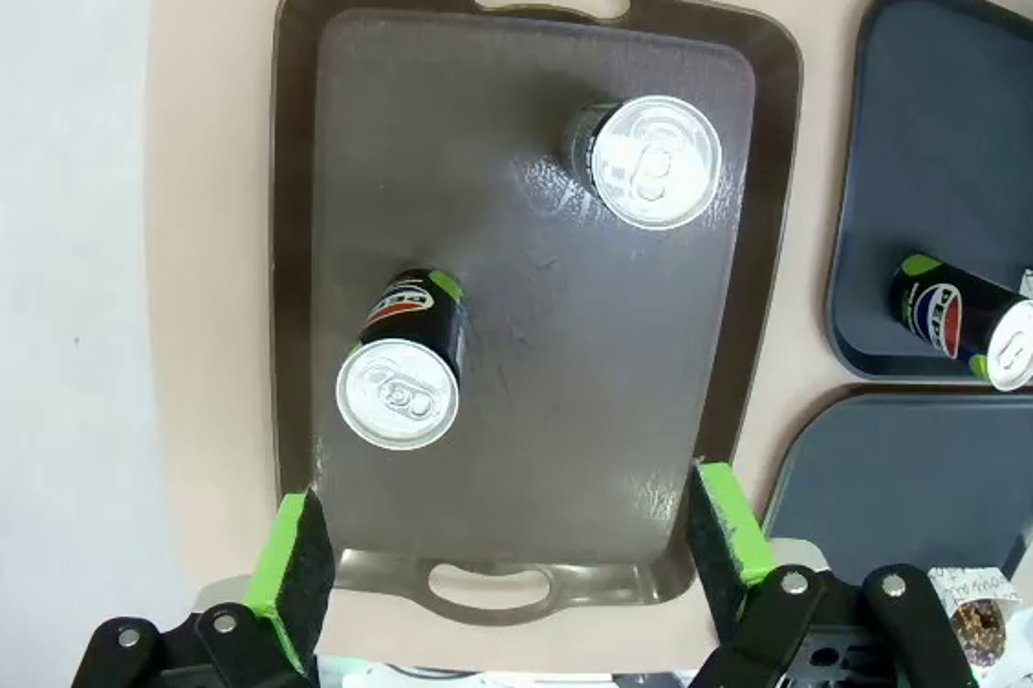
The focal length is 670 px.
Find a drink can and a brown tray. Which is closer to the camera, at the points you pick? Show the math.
Drink can: at (647, 152), depth ≈ 24.1 cm
Brown tray: at (424, 103), depth ≈ 35.1 cm
Comparison: 24.1 < 35.1
Closer to the camera: drink can
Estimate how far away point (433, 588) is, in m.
0.43
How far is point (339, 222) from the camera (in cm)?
37.3
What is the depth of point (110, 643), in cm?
8.8
